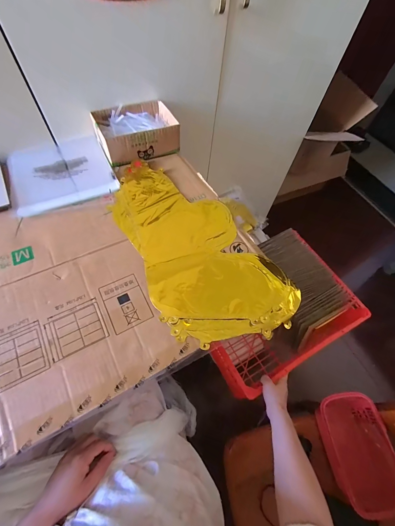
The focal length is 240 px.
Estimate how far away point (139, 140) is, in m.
0.562
